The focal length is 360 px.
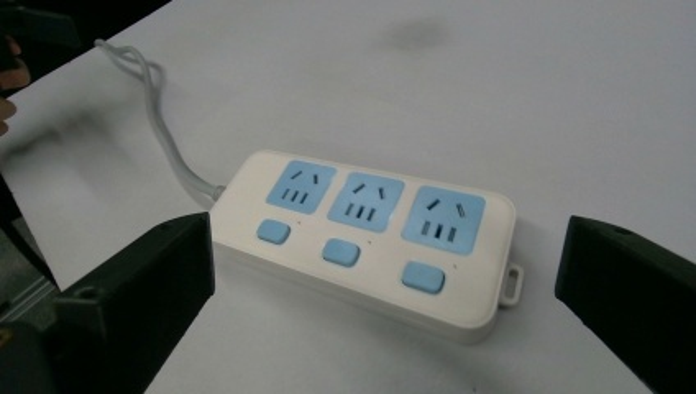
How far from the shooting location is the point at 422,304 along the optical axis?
0.15 meters

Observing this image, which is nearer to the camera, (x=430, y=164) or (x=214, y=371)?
(x=214, y=371)

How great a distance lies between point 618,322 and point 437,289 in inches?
3.35

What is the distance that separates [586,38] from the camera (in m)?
0.26

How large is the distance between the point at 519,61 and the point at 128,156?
339 millimetres

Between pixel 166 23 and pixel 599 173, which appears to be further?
pixel 166 23

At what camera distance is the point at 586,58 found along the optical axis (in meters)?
0.25

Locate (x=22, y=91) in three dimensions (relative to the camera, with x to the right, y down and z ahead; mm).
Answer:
(-436, -142, 476)

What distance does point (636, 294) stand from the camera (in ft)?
0.23

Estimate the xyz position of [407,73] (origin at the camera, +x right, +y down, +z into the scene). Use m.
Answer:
(0.050, -0.102, 0.293)

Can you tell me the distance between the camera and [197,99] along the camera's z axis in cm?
35.1

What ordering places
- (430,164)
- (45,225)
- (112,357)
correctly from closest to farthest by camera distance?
(112,357) < (430,164) < (45,225)

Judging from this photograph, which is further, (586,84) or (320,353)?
(586,84)

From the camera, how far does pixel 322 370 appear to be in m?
0.18

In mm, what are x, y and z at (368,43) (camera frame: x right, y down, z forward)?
(20, -144, 334)

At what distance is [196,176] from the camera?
28.0 cm

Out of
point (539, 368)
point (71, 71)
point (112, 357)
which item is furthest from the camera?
point (71, 71)

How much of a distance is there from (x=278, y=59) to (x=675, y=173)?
0.32 meters

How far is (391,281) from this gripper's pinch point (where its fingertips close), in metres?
0.06

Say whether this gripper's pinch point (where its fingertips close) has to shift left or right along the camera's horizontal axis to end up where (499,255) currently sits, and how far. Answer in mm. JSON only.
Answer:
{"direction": "right", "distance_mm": 59}

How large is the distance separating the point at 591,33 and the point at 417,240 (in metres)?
0.23

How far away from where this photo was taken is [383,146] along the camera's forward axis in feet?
0.83

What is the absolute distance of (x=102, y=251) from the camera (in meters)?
0.26

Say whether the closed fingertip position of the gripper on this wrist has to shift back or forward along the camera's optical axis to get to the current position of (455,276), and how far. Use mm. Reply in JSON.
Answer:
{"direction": "forward", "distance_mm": 45}

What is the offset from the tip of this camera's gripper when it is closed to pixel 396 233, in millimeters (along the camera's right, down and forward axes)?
(15, 12, 64)

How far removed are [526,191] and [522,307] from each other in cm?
6.9

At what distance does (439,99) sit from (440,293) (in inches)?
6.39
